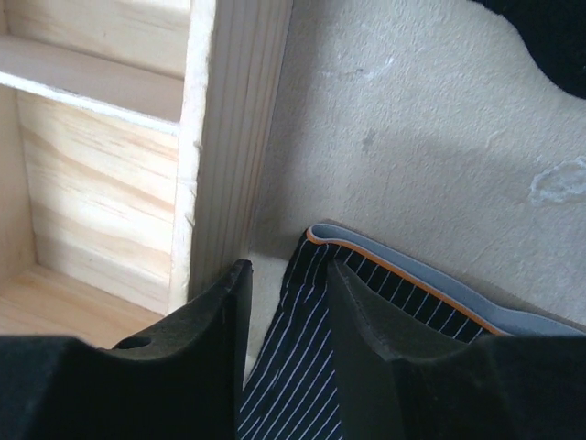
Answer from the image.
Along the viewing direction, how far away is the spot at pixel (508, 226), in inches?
Maybe 5.0in.

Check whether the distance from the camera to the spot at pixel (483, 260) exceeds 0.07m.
Yes

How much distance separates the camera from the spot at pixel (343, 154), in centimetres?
Its depth is about 13.6cm.

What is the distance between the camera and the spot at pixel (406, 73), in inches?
The spot at pixel (406, 73) sits about 4.7in away.

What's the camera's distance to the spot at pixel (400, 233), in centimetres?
That's 14.0cm.

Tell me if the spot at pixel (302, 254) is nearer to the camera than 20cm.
Yes

